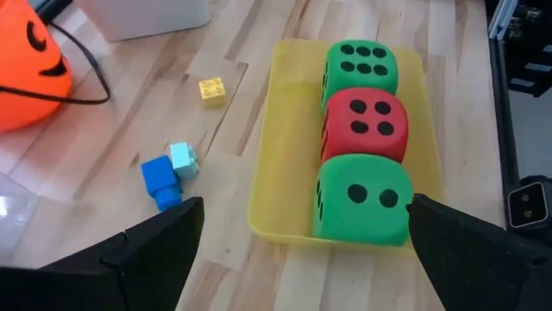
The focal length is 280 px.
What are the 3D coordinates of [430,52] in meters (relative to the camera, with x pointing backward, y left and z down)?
(-0.449, -0.247, -0.172)

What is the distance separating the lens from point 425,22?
48.4cm

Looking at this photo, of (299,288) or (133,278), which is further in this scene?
(299,288)

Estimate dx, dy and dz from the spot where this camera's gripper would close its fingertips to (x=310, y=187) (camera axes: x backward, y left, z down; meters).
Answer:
(-0.227, -0.029, 0.015)

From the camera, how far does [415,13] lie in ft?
1.625

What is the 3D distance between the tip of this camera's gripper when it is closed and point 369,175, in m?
0.156

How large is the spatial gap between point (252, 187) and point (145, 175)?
121 mm

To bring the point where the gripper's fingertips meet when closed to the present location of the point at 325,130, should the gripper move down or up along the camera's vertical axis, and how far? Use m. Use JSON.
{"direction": "up", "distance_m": 0.050}

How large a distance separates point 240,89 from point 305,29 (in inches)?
6.60

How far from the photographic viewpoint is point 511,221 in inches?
12.10

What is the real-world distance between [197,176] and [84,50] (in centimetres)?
30.1

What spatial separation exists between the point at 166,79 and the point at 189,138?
0.379 ft

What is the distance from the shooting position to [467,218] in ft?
0.267

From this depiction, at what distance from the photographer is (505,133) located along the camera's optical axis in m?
0.374

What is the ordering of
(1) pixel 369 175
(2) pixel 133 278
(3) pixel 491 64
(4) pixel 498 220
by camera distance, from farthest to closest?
(3) pixel 491 64 > (4) pixel 498 220 > (1) pixel 369 175 > (2) pixel 133 278

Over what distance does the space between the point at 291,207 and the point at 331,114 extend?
0.377 feet

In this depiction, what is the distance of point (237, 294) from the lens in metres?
0.283

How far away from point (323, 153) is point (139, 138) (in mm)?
243

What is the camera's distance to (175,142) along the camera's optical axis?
36.7 cm

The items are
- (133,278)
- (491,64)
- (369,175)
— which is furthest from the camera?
(491,64)

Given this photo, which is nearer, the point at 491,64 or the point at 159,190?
the point at 159,190

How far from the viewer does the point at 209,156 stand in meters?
0.357

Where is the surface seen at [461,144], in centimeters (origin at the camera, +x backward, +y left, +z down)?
(-36.7, -24.2, -1.8)

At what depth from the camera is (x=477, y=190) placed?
33.6 cm

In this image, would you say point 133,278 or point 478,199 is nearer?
point 133,278

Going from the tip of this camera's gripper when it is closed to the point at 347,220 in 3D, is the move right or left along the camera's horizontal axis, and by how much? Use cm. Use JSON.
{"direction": "right", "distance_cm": 4.8}

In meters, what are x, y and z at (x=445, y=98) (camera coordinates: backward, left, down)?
(-0.405, -0.244, -0.088)
